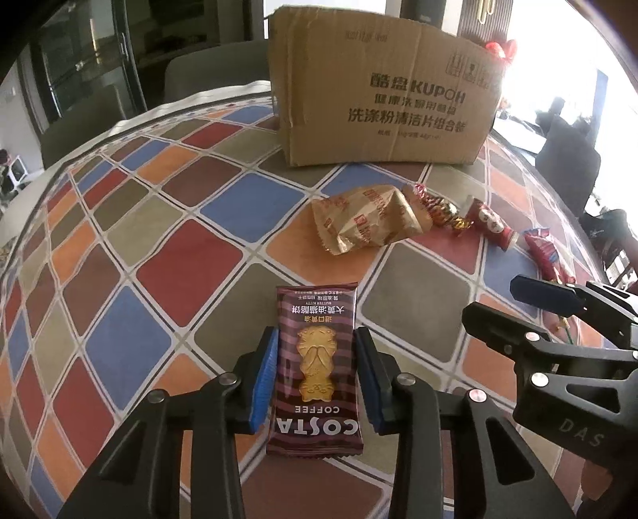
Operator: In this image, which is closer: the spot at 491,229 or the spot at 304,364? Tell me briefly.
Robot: Going with the spot at 304,364.
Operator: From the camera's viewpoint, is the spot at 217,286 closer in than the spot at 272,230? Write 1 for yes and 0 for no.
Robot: 1
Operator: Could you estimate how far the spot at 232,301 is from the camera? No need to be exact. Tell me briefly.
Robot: 15 cm, roughly.
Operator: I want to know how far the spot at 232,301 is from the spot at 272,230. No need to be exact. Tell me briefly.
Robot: Best guess: 6 cm.
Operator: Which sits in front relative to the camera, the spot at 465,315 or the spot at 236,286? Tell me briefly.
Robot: Closer: the spot at 465,315
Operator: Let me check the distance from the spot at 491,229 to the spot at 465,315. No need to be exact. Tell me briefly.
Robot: 11 cm
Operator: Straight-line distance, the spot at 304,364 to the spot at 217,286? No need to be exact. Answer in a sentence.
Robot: The distance is about 8 cm.
